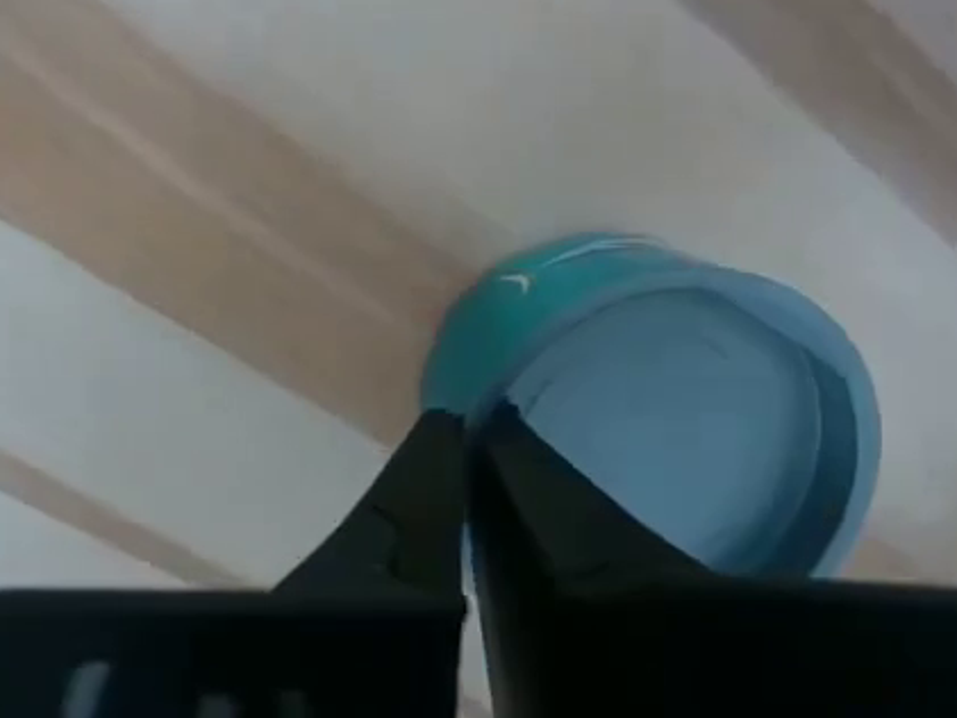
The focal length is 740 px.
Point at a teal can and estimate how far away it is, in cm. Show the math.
Pixel: (673, 366)
Edges: (482, 278), (871, 494)
Size in the image = √((871 - 482)² + (494 - 278)²) = 445 px
True size ≈ 8.4 cm
Distance = focal length × true size / size in the image = 740 × 8.4 / 445 = 14.0 cm
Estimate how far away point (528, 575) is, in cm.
6.8
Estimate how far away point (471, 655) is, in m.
0.152
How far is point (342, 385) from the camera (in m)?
0.134
